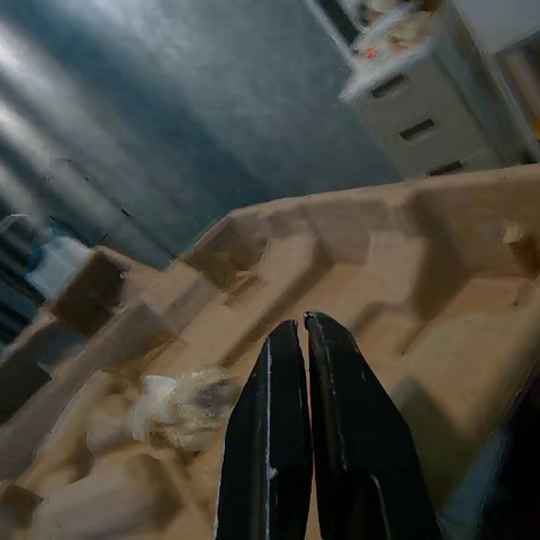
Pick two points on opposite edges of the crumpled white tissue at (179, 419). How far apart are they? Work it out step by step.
Real size ~ 3.3 cm
Endpoints: (174, 447), (190, 373)
Apparent size = sqrt((190 - 174)**2 + (447 - 373)**2) = 76 px
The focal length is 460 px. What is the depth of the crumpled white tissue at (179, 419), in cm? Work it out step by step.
Depth = focal length * real size / apparent size = 460 * 3.3 / 76 = 20.0 cm
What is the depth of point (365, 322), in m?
0.20
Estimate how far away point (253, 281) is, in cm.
30.9
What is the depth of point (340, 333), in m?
0.09
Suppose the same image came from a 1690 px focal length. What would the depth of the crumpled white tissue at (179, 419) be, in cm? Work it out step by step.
Depth = focal length * real size / apparent size = 1690 * 3.3 / 76 = 73.4 cm
